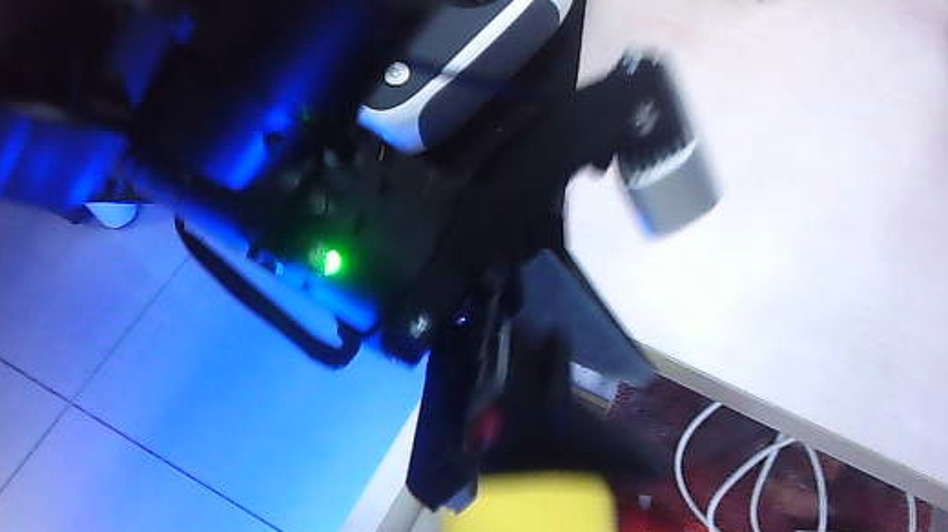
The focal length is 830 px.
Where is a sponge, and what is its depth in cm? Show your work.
Position in the image: (529, 518)
Endpoints: (442, 524), (615, 516)
Size in pixels = sqrt((615 - 442)^2 + (524 - 516)^2) = 173 px
Actual size: about 10.1 cm
Distance from the camera = focal length * actual size / size in pixels = 830 * 10.1 / 173 = 48.5 cm
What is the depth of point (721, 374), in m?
0.385
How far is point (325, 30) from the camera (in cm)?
19.3
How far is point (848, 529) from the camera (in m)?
0.486
